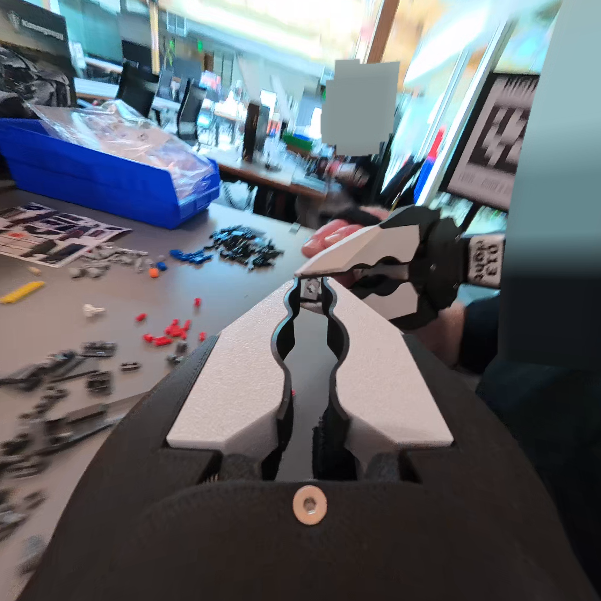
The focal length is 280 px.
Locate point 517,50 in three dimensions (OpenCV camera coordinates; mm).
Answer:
(2520, -2876, 3267)

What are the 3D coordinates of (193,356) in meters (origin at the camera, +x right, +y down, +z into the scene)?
(-0.033, 0.018, 0.087)

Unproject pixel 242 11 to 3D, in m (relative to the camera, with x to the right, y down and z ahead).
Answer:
(-0.946, -4.757, 4.891)

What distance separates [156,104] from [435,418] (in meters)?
3.83

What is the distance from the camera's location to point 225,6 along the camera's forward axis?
4896mm

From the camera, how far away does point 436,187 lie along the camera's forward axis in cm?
397.1

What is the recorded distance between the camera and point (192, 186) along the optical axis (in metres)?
0.57

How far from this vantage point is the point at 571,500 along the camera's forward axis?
0.515 feet

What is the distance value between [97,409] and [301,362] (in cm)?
18.3

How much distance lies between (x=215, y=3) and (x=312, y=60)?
68.85 inches

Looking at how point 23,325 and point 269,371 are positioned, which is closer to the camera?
point 269,371

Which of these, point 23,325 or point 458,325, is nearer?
point 23,325

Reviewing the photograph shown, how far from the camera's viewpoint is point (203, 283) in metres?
0.41

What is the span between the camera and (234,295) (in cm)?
39.5

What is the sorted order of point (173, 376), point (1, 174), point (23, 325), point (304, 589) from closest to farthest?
point (304, 589) → point (173, 376) → point (23, 325) → point (1, 174)

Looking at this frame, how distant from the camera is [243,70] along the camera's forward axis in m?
1.89

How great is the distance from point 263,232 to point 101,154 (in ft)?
0.95

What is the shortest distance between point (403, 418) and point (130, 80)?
8.414 ft

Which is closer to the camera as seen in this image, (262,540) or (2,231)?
(262,540)

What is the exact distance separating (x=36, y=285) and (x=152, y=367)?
0.575 feet

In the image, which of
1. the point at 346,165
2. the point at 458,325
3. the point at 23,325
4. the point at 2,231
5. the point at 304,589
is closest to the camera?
the point at 304,589

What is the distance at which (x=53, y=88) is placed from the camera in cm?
55.3

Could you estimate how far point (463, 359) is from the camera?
0.36 m
